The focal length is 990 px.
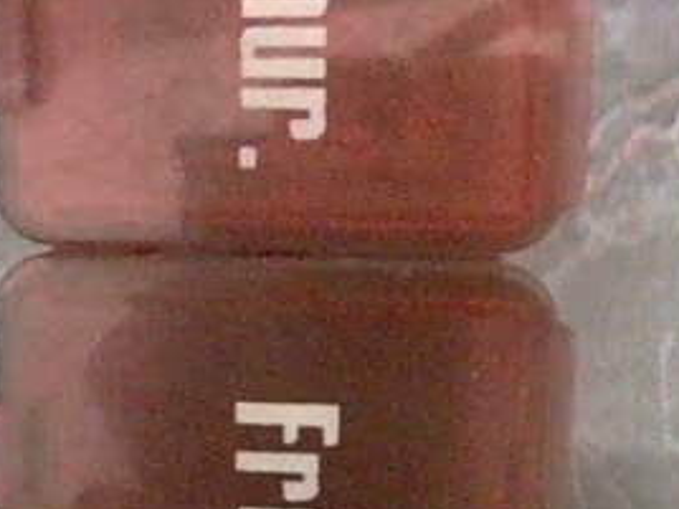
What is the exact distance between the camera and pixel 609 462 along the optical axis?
0.300 feet

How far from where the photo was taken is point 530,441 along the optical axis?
0.07m

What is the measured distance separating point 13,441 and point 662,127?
0.06 m

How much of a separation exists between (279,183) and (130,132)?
0.01m

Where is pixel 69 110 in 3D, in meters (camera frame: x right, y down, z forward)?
(-0.018, -0.010, 0.066)

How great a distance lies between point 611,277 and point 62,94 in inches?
2.02

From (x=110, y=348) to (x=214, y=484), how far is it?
1.2cm

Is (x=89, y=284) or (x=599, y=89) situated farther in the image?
(x=599, y=89)

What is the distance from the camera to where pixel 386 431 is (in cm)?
6.6

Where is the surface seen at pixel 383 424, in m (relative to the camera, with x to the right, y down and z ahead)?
(0.003, 0.011, 0.066)

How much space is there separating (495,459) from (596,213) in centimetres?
3.3

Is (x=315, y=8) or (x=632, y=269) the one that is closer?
(x=315, y=8)

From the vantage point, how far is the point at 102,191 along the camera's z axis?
66 mm

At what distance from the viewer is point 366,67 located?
0.07m

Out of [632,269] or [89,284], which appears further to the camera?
[632,269]

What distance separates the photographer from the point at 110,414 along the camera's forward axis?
66mm

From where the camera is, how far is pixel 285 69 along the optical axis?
6.5cm

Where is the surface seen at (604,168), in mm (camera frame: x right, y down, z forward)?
(23, -7, 91)

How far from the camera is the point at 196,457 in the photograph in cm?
6.6

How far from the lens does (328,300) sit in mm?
65
